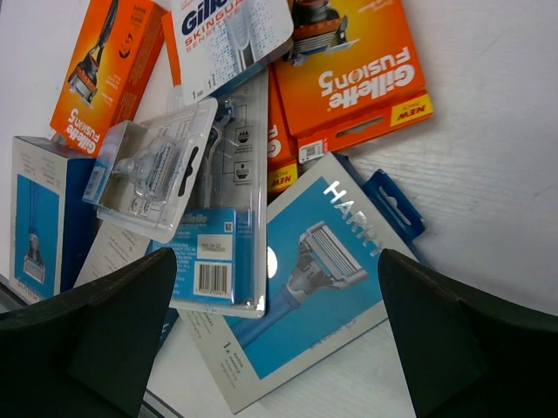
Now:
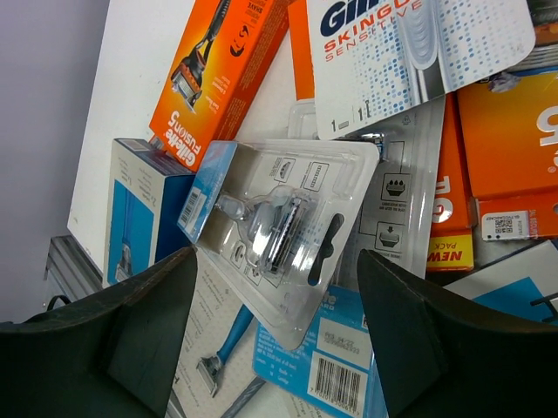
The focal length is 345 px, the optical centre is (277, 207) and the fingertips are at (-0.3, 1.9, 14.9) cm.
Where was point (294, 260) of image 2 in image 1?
[169, 188]
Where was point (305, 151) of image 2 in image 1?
[176, 116]
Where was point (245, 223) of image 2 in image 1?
[134, 173]
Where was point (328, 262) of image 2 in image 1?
[190, 179]
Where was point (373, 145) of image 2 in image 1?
[214, 99]
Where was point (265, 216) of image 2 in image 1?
[147, 162]
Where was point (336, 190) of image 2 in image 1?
[194, 132]
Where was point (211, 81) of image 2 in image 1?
[105, 80]
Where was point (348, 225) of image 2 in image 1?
[201, 151]
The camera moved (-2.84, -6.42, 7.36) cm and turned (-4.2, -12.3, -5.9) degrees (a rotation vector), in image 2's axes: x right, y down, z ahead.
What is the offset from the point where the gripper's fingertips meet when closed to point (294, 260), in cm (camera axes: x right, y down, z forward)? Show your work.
Same point in image 1: (169, 188)
Lens distortion: small
With the camera's turn undone = (169, 188) rotated by (4.2, 12.3, 5.9) degrees = (249, 157)
Disparity in y = 157 − 260 = -103 px
Pixels from centre = 157 − 207 = -50 px
Depth = (focal length × move down − pixels from centre × move ahead) ÷ disparity = (345 × (-6.42) − (-50) × 7.36) ÷ (-103) = (-2214.9 − (-368)) ÷ (-103) = -1846.9 ÷ (-103) = 17.9 cm
Right of the camera = (x − centre x) × depth ÷ focal length = (294 − 277) × 17.9 ÷ 345 = 0.9 cm
Down from the camera = (y − centre y) × depth ÷ focal length = (260 − 207) × 17.9 ÷ 345 = 2.7 cm
From the fingertips = (right, down, depth) − fingertips = (0.9, 2.7, 17.9) − (-0.3, 1.9, 14.9) = (1.2, 0.8, 3.0) cm
Between the fingers? no
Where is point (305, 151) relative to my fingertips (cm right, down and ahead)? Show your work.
Same point in image 1: (176, 116)
Lens distortion: small
With the camera's turn undone = (176, 116) rotated by (4.2, 12.3, 5.9) degrees = (262, 86)
Disparity in y = 86 − 151 = -65 px
Pixels from centre = 86 − 207 = -121 px
Depth = (focal length × move down − pixels from centre × move ahead) ÷ disparity = (345 × (-6.42) − (-121) × 7.36) ÷ (-65) = (-2214.9 − (-890.56)) ÷ (-65) = -1324.34 ÷ (-65) = 20.4 cm
Right of the camera = (x − centre x) × depth ÷ focal length = (305 − 277) × 20.4 ÷ 345 = 1.7 cm
Down from the camera = (y − centre y) × depth ÷ focal length = (151 − 207) × 20.4 ÷ 345 = -3.3 cm
From the fingertips = (right, down, depth) − fingertips = (1.7, -3.3, 20.4) − (-0.3, 1.9, 14.9) = (2.0, -5.2, 5.5) cm
Between the fingers? no
